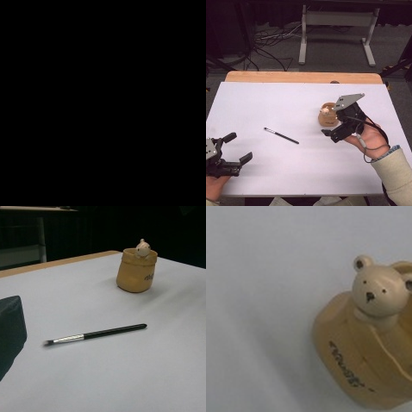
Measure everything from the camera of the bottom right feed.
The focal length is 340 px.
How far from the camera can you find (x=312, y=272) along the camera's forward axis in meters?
0.287

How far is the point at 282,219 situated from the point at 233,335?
116 millimetres

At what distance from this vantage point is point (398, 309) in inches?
7.17

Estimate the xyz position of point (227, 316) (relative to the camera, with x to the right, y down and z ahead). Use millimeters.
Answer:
(-62, 6, 252)

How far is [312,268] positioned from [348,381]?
100 millimetres

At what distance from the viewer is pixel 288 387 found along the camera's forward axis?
24.7cm

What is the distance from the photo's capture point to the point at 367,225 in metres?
0.323

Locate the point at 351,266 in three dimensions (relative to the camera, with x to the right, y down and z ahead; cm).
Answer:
(3.5, -3.7, 30.1)

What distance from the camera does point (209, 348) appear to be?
24.0cm

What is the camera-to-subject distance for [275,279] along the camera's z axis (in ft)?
0.904

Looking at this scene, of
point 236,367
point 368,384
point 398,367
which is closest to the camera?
point 398,367

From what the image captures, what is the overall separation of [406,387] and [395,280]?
0.060m

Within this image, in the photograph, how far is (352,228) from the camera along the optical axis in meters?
0.317

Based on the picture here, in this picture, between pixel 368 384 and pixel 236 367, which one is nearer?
pixel 368 384

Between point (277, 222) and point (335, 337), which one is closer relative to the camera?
point (335, 337)

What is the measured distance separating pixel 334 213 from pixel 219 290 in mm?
132

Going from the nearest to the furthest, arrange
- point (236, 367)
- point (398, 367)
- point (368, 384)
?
point (398, 367), point (368, 384), point (236, 367)

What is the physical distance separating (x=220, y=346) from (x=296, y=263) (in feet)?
0.310

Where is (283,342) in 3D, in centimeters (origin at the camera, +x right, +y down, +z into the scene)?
(-2.0, 2.4, 25.9)

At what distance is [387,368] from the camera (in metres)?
0.196

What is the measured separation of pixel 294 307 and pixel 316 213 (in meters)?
0.097

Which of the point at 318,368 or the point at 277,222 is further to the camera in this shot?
the point at 277,222

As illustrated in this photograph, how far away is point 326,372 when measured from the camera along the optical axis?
0.854ft
